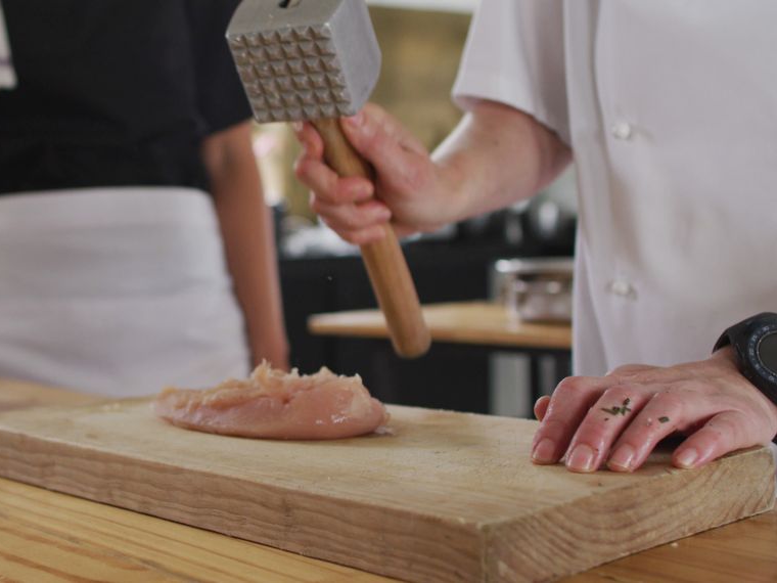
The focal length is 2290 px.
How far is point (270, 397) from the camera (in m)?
1.47
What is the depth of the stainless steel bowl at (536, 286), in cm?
273.5
